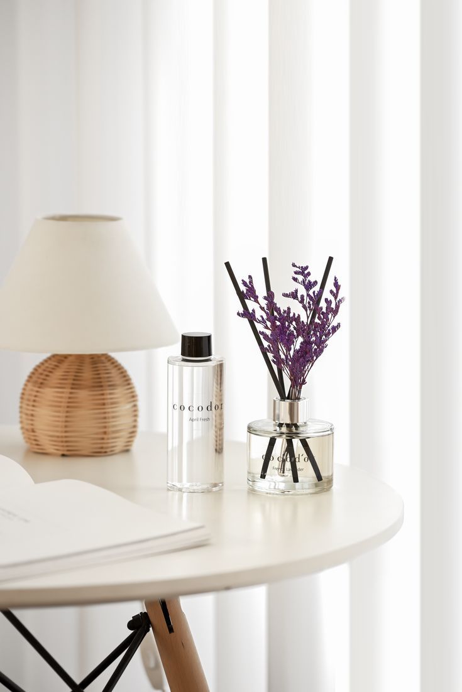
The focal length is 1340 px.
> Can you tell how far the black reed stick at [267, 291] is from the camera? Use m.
1.205 m
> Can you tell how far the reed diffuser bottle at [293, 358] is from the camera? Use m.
1.203 m
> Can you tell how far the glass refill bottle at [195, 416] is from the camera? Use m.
1.219 m
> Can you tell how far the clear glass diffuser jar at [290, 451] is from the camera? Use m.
1.197 m
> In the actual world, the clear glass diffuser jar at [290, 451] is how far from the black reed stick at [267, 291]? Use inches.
5.7 in
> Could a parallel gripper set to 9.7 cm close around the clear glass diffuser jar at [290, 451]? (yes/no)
Yes
